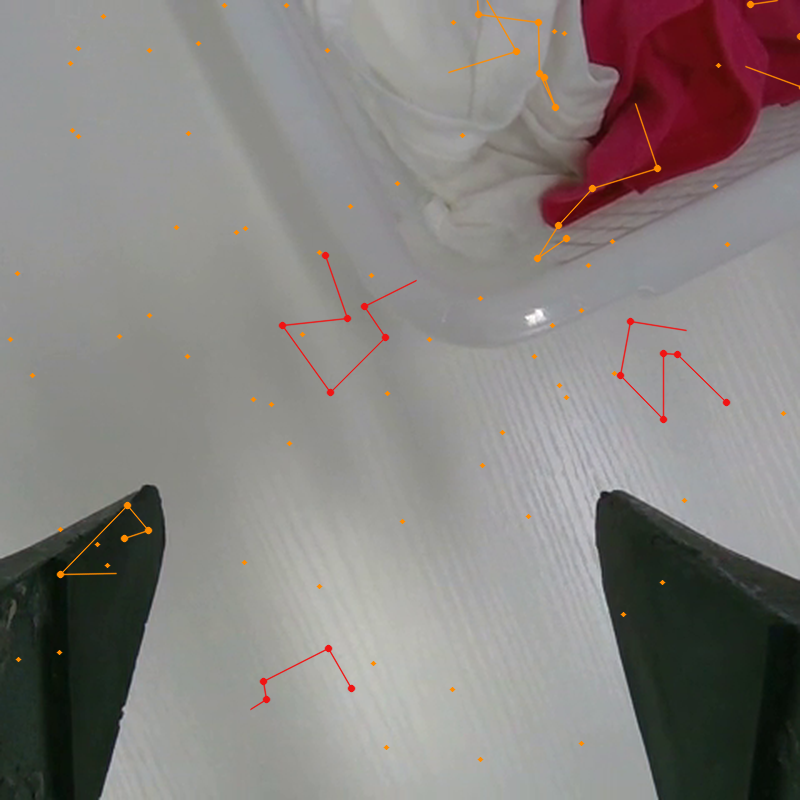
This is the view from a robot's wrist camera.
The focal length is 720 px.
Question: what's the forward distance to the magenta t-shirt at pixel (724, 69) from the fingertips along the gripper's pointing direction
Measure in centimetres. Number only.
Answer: 14.2

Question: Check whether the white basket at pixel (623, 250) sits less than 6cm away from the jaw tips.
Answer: No.

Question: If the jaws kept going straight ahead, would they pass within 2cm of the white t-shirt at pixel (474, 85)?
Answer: No.

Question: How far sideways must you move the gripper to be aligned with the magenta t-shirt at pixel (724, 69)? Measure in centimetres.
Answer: right: 10.6

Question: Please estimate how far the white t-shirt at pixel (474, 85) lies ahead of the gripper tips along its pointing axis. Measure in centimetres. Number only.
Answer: 14.0

